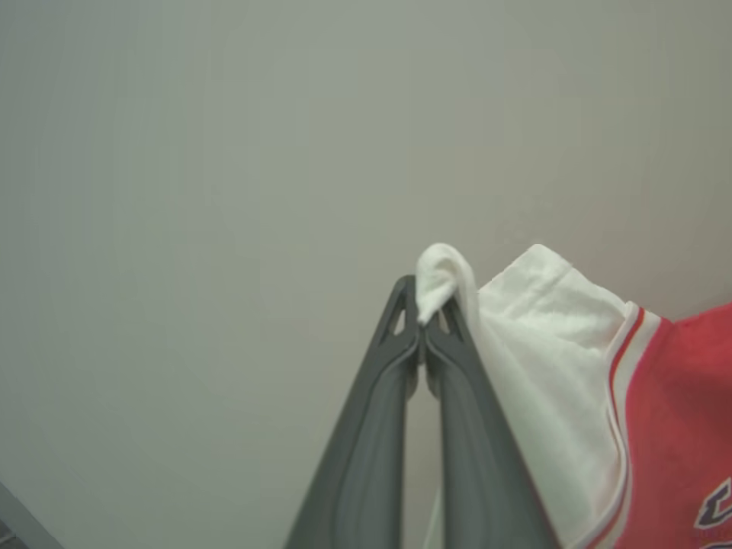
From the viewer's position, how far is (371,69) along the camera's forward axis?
273mm

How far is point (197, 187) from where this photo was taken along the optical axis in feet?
1.00

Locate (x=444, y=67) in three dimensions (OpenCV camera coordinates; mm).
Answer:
(58, -154, 266)

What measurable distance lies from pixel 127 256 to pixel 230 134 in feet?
0.43

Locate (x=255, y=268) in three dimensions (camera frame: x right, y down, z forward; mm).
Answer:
(-88, -6, 312)

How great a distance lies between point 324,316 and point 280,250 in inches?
2.52

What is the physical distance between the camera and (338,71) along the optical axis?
27.6 cm

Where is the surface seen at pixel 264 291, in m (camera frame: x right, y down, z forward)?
(-0.081, 0.013, 0.315)

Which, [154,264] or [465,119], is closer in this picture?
[465,119]

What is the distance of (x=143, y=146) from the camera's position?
30.5 cm

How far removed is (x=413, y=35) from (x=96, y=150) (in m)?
0.26

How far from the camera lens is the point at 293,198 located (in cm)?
29.8

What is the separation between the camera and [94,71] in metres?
0.30

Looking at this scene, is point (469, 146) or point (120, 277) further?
point (120, 277)

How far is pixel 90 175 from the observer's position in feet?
1.03

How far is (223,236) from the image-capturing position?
311 millimetres

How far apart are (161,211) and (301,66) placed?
15.9cm

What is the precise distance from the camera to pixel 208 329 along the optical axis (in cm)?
32.5

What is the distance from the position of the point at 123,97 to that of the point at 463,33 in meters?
0.27

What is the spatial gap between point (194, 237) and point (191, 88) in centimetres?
11.5

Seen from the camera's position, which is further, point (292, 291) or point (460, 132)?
point (292, 291)
